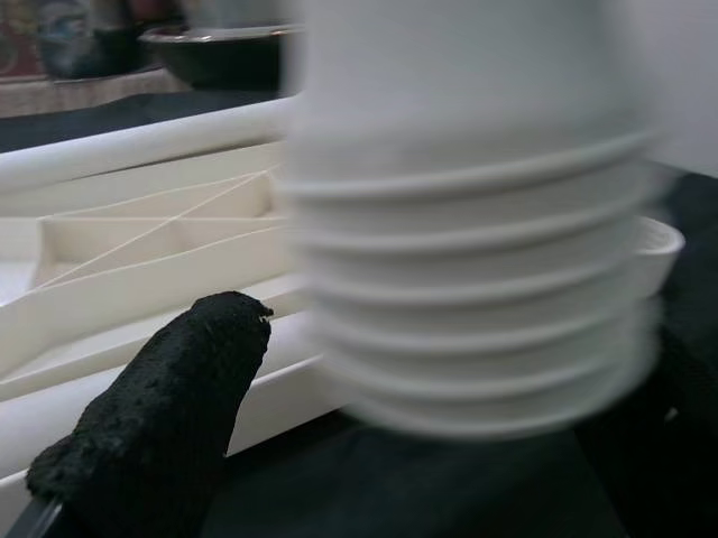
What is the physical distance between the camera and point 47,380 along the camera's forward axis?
14.8 centimetres

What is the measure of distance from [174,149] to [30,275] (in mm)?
158

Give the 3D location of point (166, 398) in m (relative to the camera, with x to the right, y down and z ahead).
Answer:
(-0.027, 0.018, 0.063)

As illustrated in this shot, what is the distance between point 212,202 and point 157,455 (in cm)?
28.7

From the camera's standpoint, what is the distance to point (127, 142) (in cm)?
36.1

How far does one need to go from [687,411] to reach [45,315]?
0.231 m

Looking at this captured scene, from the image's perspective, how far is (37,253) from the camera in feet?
0.904

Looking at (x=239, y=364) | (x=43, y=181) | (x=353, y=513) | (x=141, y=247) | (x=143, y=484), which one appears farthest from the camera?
(x=43, y=181)

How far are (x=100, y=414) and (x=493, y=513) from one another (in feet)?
0.453

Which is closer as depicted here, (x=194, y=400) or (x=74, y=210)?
(x=194, y=400)

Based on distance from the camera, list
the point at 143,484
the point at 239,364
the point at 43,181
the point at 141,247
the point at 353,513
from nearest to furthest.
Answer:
1. the point at 143,484
2. the point at 239,364
3. the point at 353,513
4. the point at 141,247
5. the point at 43,181

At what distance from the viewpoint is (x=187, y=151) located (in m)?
0.381

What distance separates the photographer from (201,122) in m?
0.390

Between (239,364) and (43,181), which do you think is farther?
(43,181)

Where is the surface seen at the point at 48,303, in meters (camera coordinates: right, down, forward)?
(-0.140, 0.015, 0.203)

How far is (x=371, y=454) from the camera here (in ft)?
0.572

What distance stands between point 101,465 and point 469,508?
13.5 centimetres

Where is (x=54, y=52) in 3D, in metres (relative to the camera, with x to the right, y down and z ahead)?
(-0.607, -0.428, 0.899)

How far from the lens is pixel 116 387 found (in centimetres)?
6.4

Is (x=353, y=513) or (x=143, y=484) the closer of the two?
(x=143, y=484)

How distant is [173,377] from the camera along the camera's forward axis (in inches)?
2.57

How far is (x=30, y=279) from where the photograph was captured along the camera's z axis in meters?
0.251

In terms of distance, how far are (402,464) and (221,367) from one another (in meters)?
0.116
